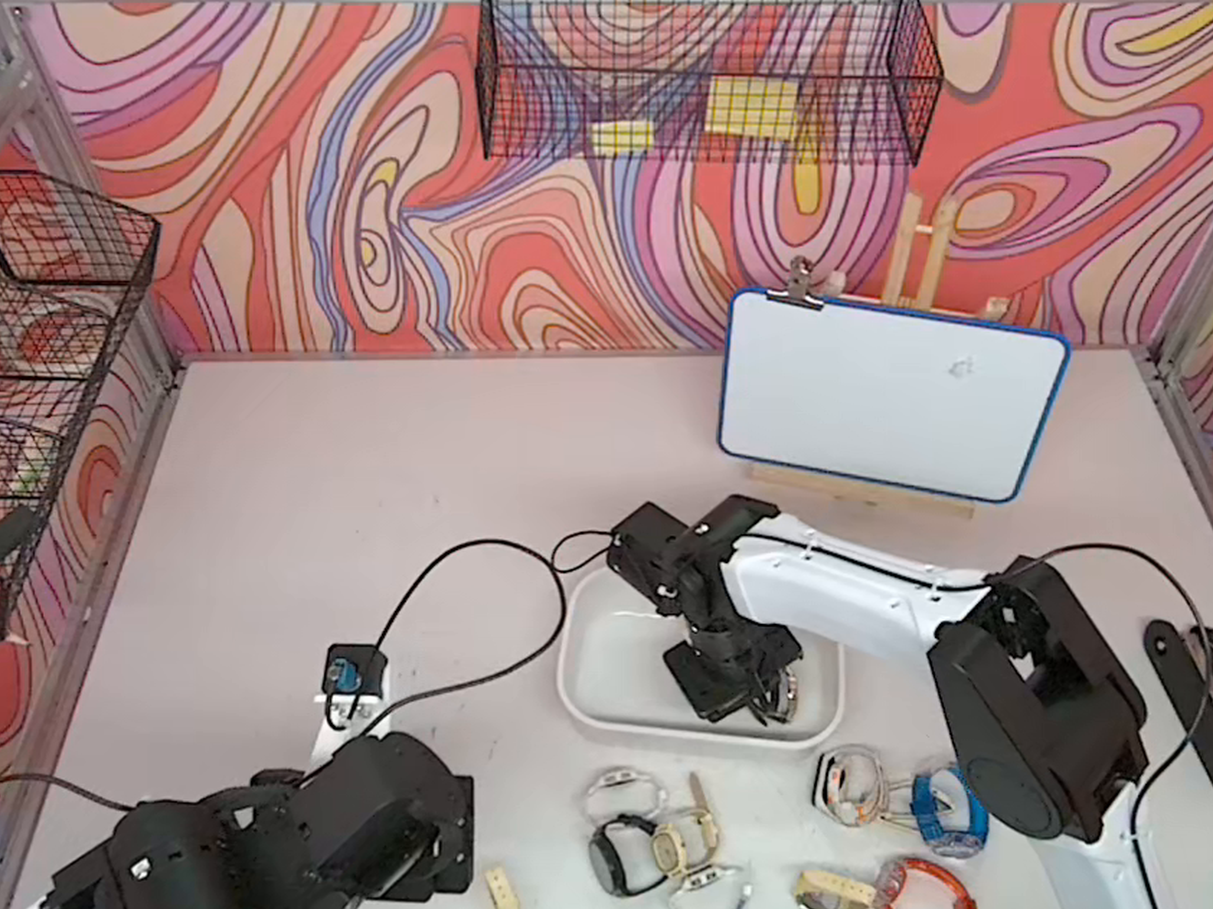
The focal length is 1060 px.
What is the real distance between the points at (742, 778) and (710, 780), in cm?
2.7
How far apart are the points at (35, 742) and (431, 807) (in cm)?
66.5
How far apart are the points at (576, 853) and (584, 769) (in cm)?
7.1
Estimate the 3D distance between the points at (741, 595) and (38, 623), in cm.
71.9
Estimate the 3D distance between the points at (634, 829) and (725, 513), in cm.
29.4
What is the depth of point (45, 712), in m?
1.001
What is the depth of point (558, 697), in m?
0.892
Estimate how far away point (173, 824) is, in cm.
49.2
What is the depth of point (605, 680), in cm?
95.5
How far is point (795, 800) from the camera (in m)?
0.896
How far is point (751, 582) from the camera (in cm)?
69.3
